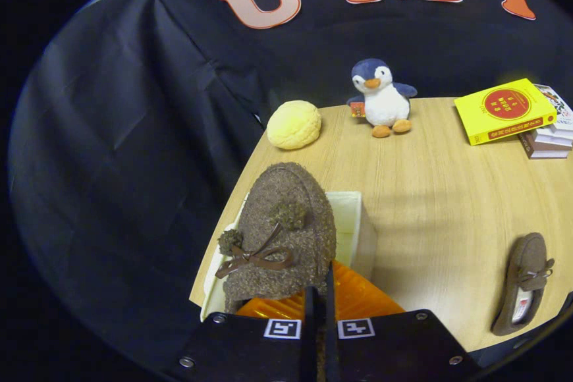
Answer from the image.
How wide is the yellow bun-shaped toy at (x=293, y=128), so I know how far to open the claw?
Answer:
15.5 cm
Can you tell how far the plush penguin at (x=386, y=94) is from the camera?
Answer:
48.8 cm
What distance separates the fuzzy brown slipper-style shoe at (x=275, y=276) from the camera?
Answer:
10.8 cm
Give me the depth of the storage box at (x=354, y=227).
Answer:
24.7 cm
